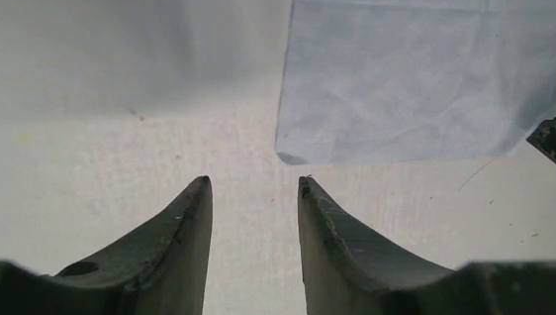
camera-to-spot at column 425, row 197 distance: 232 mm
the spot at column 494, row 150 / the spot at column 34, row 82 distance: 218 mm
depth reading for the spot at column 431, row 266: 78 mm
the spot at column 82, row 190 camera depth: 176 mm
Euclidean the spot at column 431, row 266–the spot at column 508, row 130: 175 mm
3D distance between the spot at column 252, row 177 and the spot at column 425, row 197: 98 mm
camera depth of the spot at column 494, row 150: 228 mm
